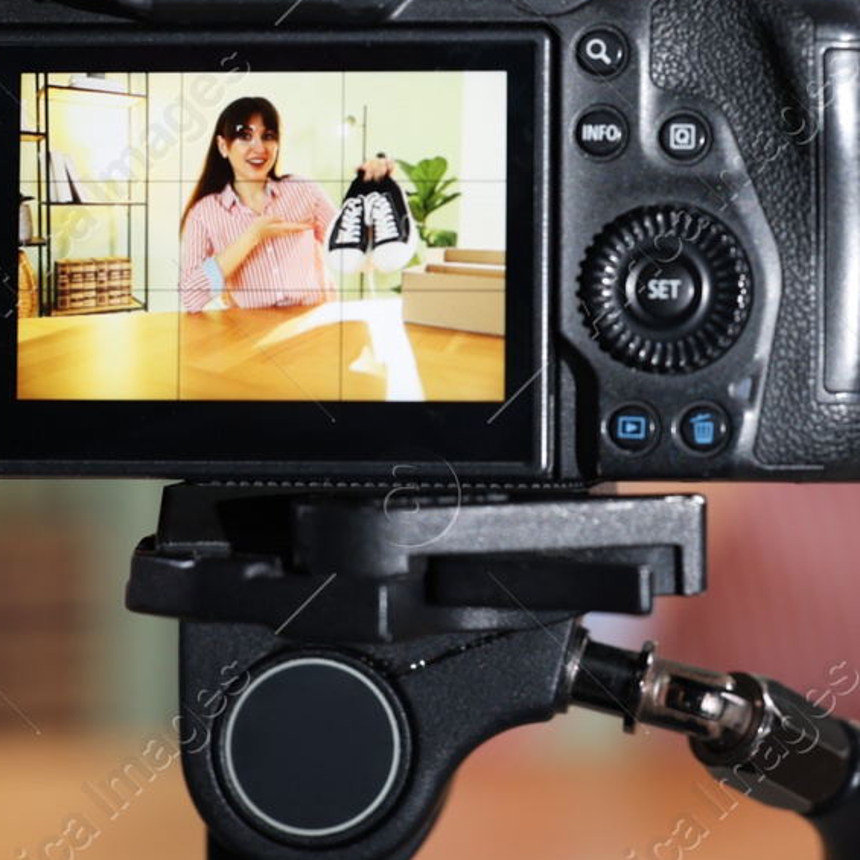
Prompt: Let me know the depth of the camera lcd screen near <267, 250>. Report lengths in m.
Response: 0.368

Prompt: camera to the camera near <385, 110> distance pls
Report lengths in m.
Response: 0.366

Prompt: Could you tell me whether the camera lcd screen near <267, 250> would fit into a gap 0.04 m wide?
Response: No.

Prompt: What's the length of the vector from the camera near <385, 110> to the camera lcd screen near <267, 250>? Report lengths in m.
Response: 0.026

